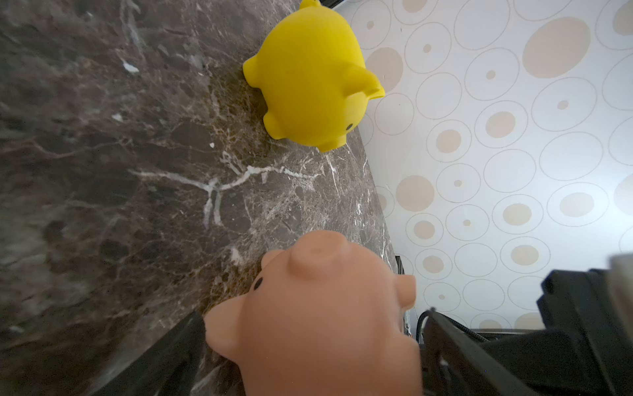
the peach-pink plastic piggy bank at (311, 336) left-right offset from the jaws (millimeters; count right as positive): -1
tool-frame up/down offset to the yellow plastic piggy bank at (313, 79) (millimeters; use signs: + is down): -87
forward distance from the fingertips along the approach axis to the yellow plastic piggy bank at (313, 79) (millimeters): 143
